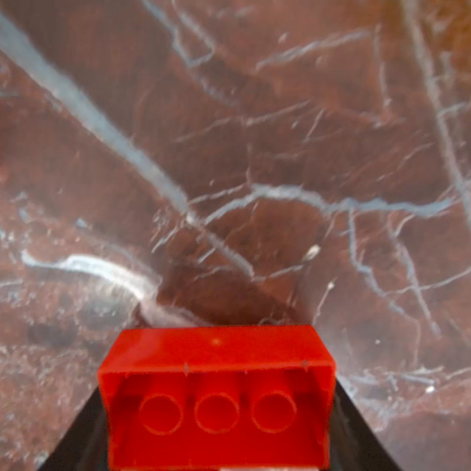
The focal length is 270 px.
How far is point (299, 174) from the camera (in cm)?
8.4
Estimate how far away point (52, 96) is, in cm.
8.0
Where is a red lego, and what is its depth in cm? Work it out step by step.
Pixel: (184, 400)
Endpoints: (102, 398), (332, 396)
Size in pixels = √((332 - 102)² + (398 - 396)²) = 230 px
True size ≈ 6.1 cm
Distance = focal length · true size / size in pixels = 270 · 6.1 / 230 = 7.2 cm
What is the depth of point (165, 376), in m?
0.077
